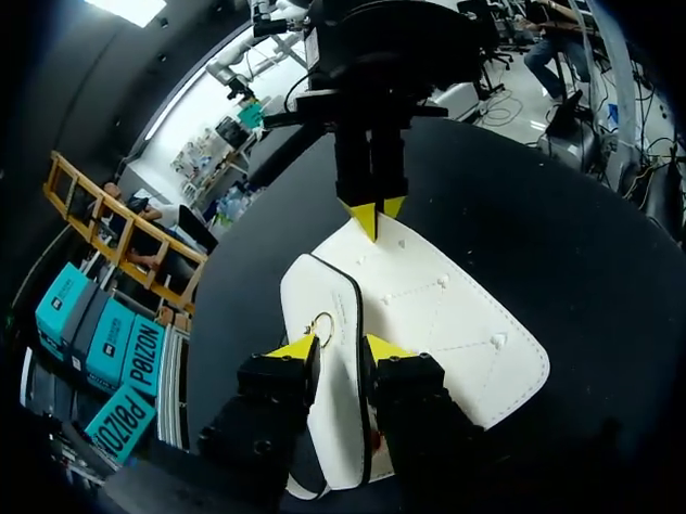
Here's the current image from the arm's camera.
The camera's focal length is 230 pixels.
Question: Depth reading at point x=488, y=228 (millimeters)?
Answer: 172 millimetres.

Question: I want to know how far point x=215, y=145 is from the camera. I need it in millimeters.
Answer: 3770 millimetres.

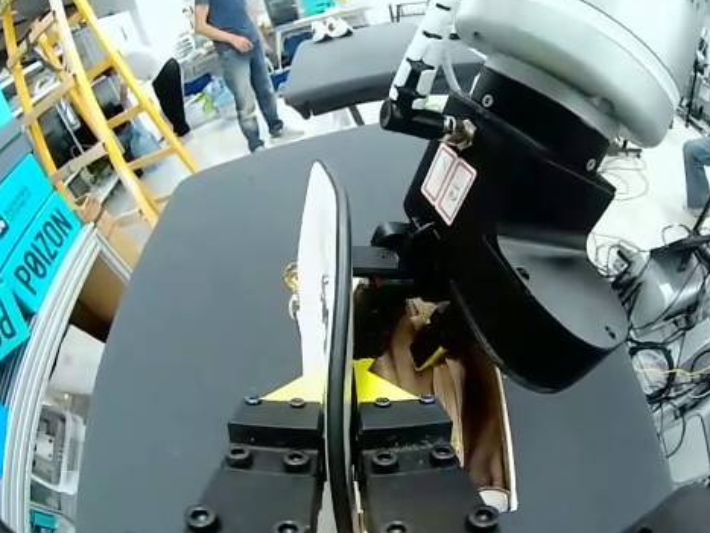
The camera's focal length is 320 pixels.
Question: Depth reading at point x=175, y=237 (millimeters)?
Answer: 539 millimetres.

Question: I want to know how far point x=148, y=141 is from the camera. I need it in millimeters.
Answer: 2632 millimetres.

